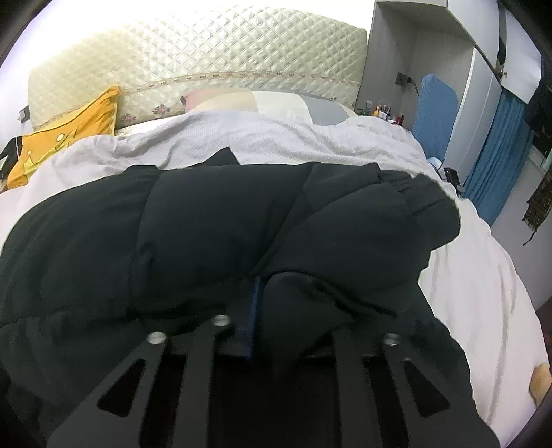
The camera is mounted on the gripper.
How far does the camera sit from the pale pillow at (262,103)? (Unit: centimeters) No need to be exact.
58
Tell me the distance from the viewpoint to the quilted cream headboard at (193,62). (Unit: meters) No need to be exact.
0.62
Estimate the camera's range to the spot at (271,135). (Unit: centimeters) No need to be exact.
45
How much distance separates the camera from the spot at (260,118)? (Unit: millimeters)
473
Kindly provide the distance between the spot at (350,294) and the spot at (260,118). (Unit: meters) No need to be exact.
0.48
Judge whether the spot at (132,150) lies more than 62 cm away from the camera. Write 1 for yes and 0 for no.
0
